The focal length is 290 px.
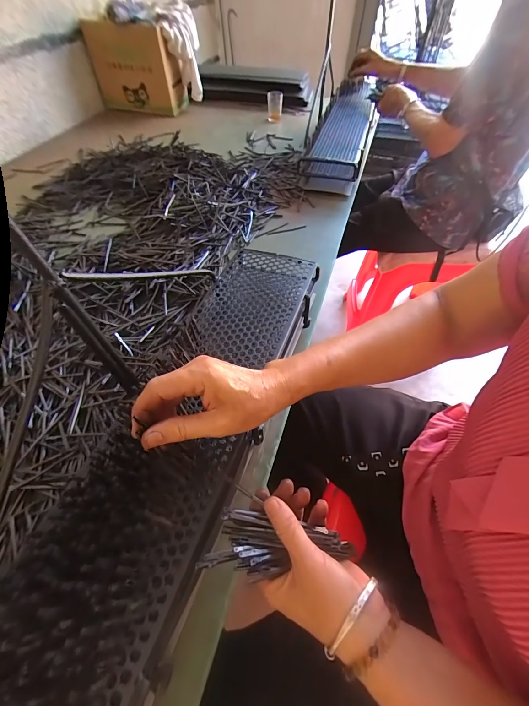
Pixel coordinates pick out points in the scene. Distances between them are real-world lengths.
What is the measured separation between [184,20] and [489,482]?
1.569 m

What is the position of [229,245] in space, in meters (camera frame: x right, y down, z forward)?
(-0.078, -0.240, 0.657)

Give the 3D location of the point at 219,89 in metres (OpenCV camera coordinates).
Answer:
(-0.184, -1.085, 1.214)

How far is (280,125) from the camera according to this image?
3.763 ft

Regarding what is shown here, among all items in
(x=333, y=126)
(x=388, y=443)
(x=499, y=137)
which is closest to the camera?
(x=388, y=443)

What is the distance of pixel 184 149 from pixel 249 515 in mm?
994

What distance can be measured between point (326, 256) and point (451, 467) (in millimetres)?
491

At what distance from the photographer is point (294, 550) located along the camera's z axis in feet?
0.779

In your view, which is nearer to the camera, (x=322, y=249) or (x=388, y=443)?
(x=388, y=443)

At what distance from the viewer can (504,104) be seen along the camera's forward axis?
57.6 cm

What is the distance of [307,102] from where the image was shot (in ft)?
4.206

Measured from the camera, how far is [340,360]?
28.1 cm

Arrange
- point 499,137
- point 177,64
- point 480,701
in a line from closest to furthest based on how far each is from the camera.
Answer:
point 480,701 < point 499,137 < point 177,64

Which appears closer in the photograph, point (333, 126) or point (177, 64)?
point (333, 126)

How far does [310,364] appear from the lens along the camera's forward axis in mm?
279

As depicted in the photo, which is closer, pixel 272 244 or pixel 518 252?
pixel 518 252

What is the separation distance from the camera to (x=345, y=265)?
1.466 m

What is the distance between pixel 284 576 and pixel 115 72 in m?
1.672

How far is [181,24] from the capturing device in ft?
3.427

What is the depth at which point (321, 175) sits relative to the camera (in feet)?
2.516

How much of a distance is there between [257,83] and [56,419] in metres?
1.454

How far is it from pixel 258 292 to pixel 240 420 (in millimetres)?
247

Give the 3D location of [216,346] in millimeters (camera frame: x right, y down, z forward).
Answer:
(-64, -8, 391)
